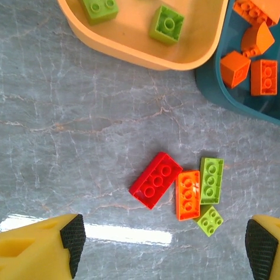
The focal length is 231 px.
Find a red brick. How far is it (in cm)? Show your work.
Position in the image: (156, 180)
Edges: (139, 200), (172, 158)
Apparent size = sqrt((172 - 139)^2 + (200 - 158)^2) = 53 px
Physical size: about 6.4 cm
Depth = focal length * physical size / apparent size = 231 * 6.4 / 53 = 27.9 cm
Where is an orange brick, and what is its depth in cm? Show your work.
Position in the image: (188, 194)
Edges: (187, 171), (187, 219)
Apparent size = 219 - 171 = 48 px
Physical size: about 6.4 cm
Depth = focal length * physical size / apparent size = 231 * 6.4 / 48 = 30.8 cm
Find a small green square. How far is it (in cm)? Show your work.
Position in the image: (210, 221)
Edges: (200, 210), (217, 228)
Apparent size = sqrt((217 - 200)^2 + (228 - 210)^2) = 25 px
Physical size: about 3.5 cm
Depth = focal length * physical size / apparent size = 231 * 3.5 / 25 = 32.3 cm
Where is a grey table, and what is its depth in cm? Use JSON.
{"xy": [66, 145], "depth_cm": 25.4}
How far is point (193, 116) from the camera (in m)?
0.314
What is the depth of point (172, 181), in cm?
28.2
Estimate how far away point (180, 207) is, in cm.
30.5
